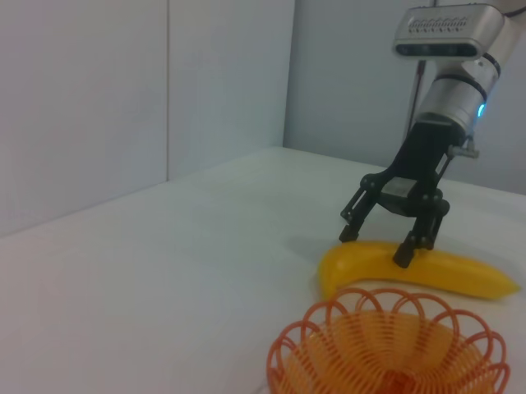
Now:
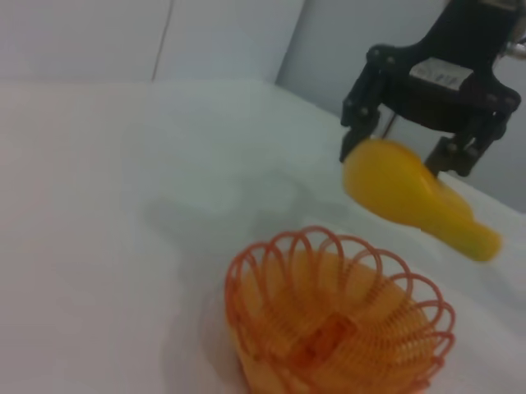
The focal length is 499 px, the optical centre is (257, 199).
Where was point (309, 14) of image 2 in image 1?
[295, 74]
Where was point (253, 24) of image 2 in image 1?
[245, 101]
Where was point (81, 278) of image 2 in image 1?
out of view
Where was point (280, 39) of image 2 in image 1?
[275, 105]
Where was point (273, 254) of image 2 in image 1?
[310, 330]
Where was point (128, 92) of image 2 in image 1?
[147, 201]
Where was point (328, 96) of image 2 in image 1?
[335, 142]
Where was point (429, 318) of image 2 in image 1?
[482, 352]
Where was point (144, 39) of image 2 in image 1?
[149, 149]
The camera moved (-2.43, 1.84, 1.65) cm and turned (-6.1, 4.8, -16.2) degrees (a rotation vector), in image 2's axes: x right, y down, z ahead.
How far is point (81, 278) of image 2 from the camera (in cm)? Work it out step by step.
Match in image 1: out of view, so can't triangulate
Estimated depth: about 30.6 cm
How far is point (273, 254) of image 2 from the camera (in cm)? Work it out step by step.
Match in image 1: (310, 330)
Lens distortion: small
Corrected for the turn = (310, 330) rotated by (6.1, -4.8, 16.2) degrees = (238, 278)
Shift in x = 238 - 273 = -35 px
Pixels from centre = 238 - 257 = -19 px
Depth = (focal length * move right - pixels from centre * move ahead) / shift = (499 * (-2.43) - (-19) * 1.65) / (-35) = (-1212.57 - (-31.35)) / (-35) = -1181.22 / (-35) = 33.7 cm
